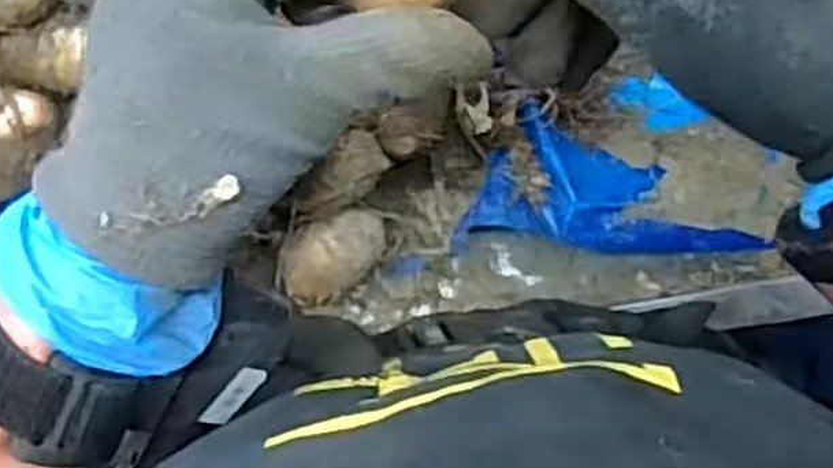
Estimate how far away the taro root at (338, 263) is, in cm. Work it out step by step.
Endpoints: (283, 293), (383, 218)
Real span ≈ 5.6 cm
Span in the image = √((383 − 283)² + (293 − 218)²) = 125 px
Focal length ≈ 980 px
Distance from the camera = focal length × real span ÷ span in the image = 980 × 5.6 ÷ 125 = 43.9 cm
